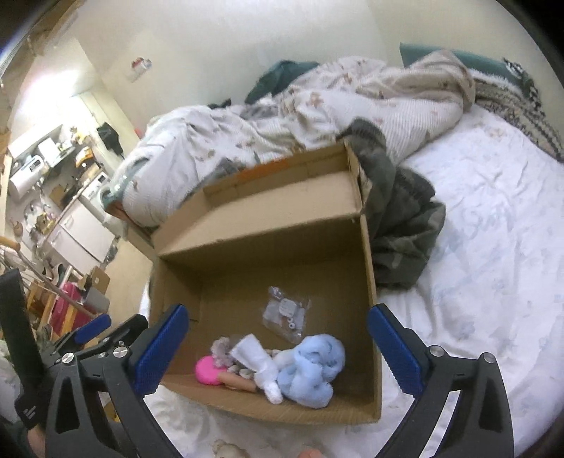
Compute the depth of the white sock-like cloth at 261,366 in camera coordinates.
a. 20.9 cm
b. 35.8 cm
a
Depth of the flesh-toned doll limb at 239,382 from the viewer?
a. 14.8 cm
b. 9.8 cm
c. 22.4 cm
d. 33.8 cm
c
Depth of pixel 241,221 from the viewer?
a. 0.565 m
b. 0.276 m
b
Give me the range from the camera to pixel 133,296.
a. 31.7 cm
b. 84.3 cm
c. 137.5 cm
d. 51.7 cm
c
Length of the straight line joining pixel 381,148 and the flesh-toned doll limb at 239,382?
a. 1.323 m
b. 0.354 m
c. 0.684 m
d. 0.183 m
b
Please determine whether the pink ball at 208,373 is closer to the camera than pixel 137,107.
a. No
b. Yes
b
